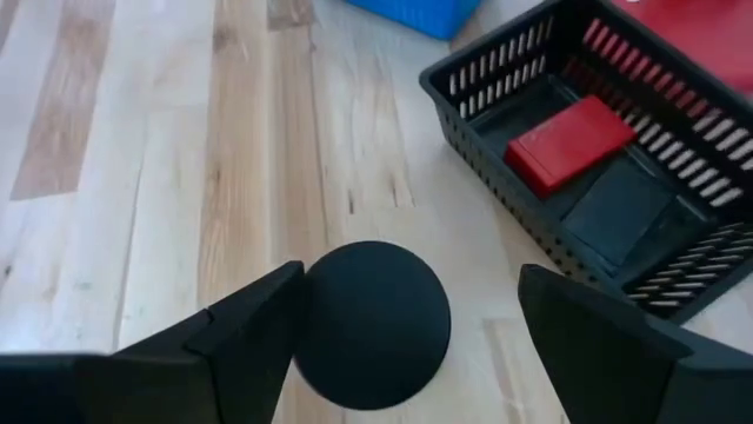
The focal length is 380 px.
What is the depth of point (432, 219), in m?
0.222
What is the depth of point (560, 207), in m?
0.214
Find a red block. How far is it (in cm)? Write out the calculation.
Pixel: (579, 136)
Opposite edges: (551, 118), (584, 168)
Apparent span = √((584 − 551)² + (168 − 118)²) = 60 px
True span ≈ 3.4 cm
Depth = focal length × true span / apparent span = 380 × 3.4 / 60 = 21.5 cm
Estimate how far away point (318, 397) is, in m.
0.190
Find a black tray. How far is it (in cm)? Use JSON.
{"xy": [641, 229], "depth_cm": 19.2}
